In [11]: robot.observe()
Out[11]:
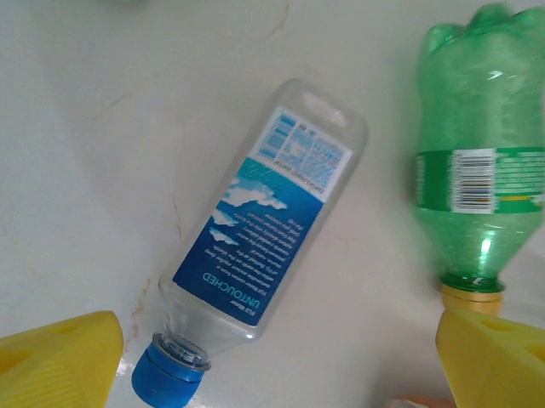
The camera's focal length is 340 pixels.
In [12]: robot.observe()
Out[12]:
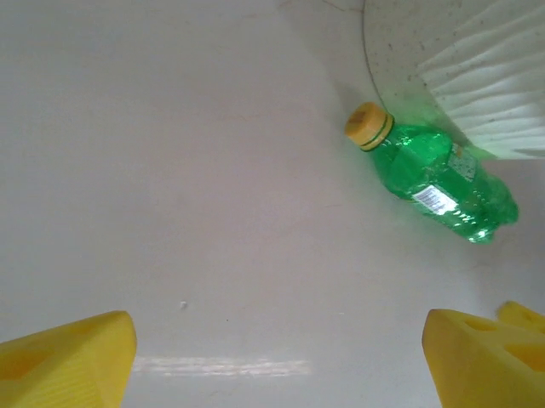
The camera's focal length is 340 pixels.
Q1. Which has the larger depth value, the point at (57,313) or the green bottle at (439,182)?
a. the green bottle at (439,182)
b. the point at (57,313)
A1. a

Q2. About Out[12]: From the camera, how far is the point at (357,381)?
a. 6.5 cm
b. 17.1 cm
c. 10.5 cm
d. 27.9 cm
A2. d

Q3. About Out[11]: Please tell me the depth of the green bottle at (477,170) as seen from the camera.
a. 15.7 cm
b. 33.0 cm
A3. a

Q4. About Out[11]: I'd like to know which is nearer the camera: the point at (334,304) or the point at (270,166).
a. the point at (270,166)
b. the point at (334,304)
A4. a

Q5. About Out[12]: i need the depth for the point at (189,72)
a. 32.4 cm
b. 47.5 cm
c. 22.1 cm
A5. c

